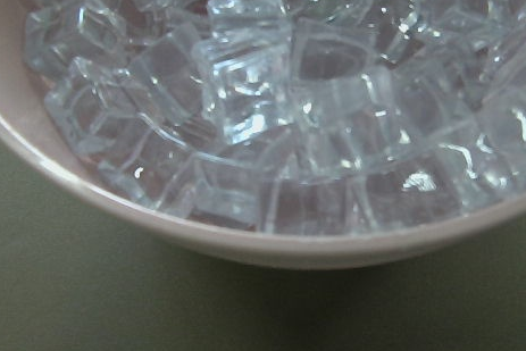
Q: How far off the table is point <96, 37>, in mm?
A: 63
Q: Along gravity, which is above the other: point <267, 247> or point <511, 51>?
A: point <267, 247>
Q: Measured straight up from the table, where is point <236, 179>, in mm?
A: 68
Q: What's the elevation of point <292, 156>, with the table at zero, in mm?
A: 70
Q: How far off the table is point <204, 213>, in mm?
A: 66
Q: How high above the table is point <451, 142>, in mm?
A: 73
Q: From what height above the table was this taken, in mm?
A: 192
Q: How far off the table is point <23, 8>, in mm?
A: 70
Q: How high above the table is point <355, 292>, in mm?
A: 0
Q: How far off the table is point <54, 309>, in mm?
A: 0
